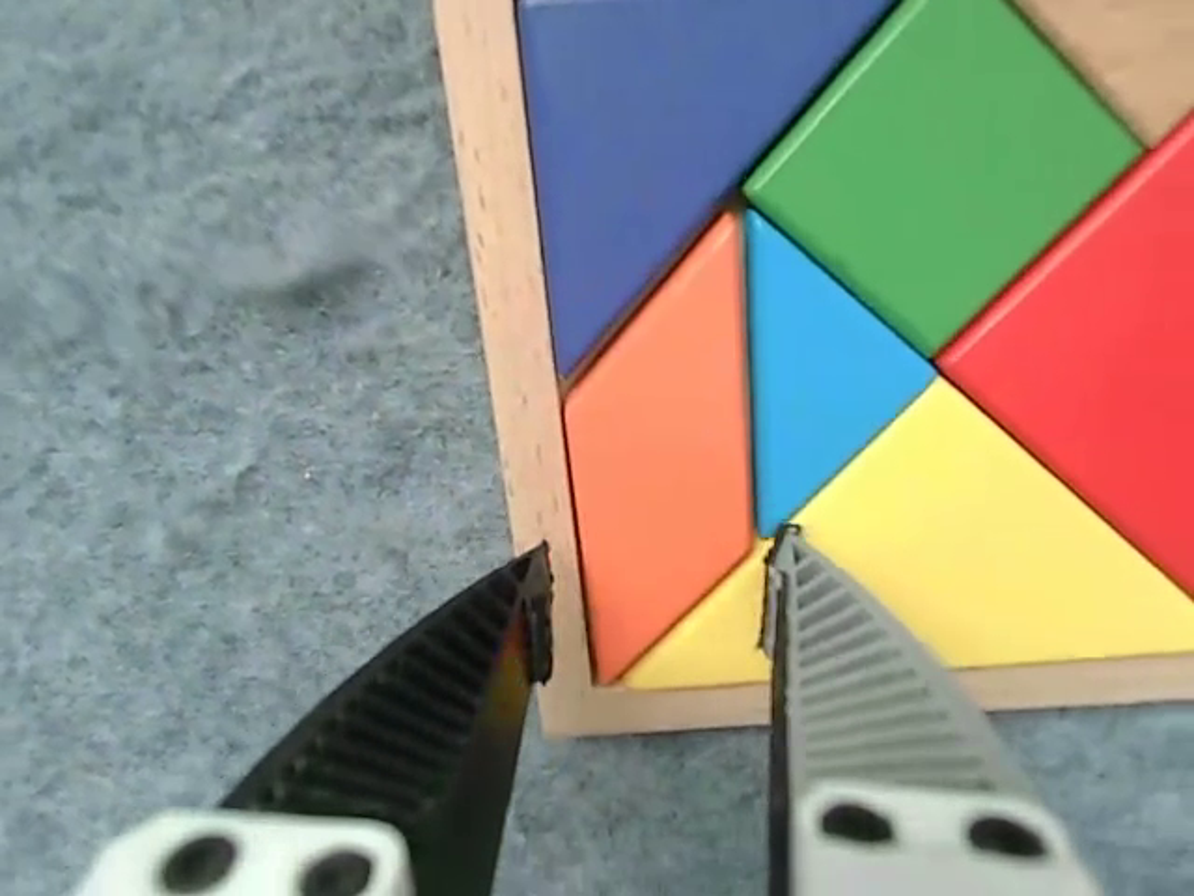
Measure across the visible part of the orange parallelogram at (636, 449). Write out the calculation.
Physical size ≈ 2.6 cm
Edges: (567, 453), (748, 444)
Size in the image = √((748 − 567)² + (453 − 444)²) = 181 px
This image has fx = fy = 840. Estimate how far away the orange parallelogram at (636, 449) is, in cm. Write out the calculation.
Distance = focal length × physical size ÷ size in the image = 840 × 2.6 ÷ 181 = 12.1 cm
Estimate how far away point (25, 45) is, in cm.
10.9
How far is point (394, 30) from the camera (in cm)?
10.8
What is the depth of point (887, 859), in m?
0.070
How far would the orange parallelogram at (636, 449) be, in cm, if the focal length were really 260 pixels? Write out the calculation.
Distance = focal length × physical size ÷ size in the image = 260 × 2.6 ÷ 181 = 3.7 cm
